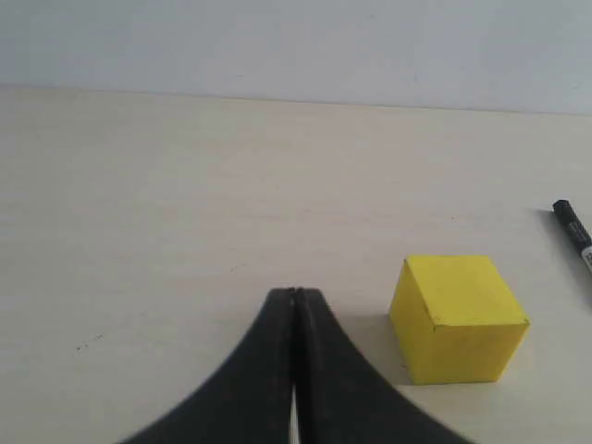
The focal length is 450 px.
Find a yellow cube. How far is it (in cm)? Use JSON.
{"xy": [457, 318], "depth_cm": 26.9}
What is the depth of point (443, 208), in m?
0.468
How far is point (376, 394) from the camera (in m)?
0.072
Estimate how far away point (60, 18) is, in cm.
58.5
